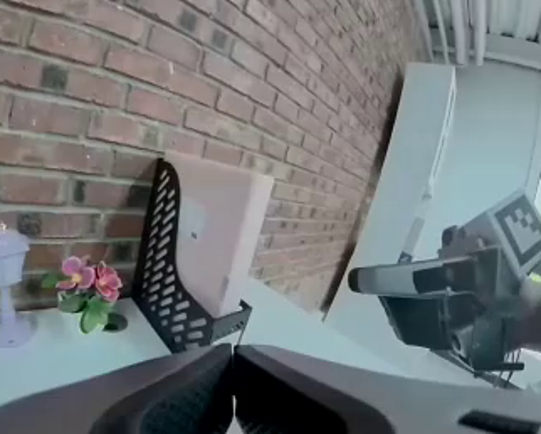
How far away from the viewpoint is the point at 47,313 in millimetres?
329

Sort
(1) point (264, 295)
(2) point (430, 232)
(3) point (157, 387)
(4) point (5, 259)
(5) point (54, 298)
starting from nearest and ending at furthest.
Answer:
(3) point (157, 387)
(4) point (5, 259)
(5) point (54, 298)
(1) point (264, 295)
(2) point (430, 232)

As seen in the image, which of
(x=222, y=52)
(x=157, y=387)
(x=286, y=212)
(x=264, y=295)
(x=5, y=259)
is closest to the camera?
(x=157, y=387)

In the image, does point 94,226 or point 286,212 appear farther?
point 286,212

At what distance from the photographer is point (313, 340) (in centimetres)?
56.8

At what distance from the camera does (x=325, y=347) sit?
0.555 meters

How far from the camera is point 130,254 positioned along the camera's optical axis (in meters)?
0.458

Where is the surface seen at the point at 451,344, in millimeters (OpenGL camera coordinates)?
(171, -114, -202)

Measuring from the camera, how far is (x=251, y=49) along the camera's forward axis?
0.527 m

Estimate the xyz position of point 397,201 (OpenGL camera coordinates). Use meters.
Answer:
(0.676, 0.086, -1.317)

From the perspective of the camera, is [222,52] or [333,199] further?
[333,199]

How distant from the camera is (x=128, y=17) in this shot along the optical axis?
0.311 meters

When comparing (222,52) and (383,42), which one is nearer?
(222,52)

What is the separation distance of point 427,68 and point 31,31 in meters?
1.660

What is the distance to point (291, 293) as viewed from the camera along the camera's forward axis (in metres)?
1.133

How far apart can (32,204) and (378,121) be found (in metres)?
1.468

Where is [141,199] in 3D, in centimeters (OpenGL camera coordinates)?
(-24.5, 3.6, -44.5)

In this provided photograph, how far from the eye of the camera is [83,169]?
0.340m

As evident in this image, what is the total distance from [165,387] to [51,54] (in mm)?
441

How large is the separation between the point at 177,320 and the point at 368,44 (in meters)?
1.234

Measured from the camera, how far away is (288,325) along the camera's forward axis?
1.959 feet

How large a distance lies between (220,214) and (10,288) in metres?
0.335

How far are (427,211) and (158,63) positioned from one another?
232.1cm
